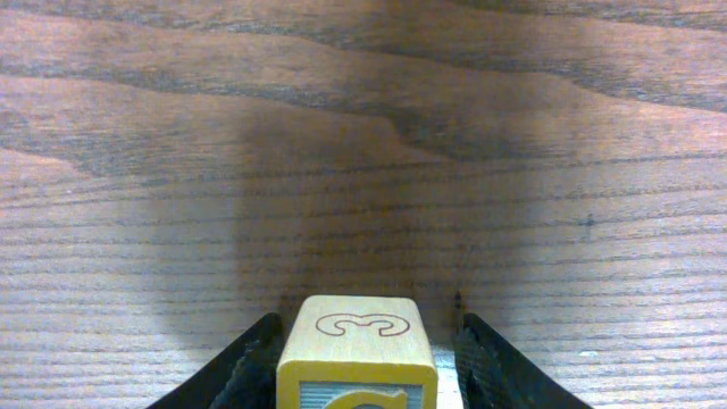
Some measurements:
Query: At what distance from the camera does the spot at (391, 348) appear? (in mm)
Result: 72
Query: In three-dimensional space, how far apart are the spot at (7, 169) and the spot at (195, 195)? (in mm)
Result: 47
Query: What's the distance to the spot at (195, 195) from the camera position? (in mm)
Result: 92
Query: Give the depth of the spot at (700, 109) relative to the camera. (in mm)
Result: 89
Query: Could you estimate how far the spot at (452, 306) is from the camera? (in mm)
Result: 96
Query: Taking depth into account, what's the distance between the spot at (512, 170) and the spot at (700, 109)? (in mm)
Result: 47
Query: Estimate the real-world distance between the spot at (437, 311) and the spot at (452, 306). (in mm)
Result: 4
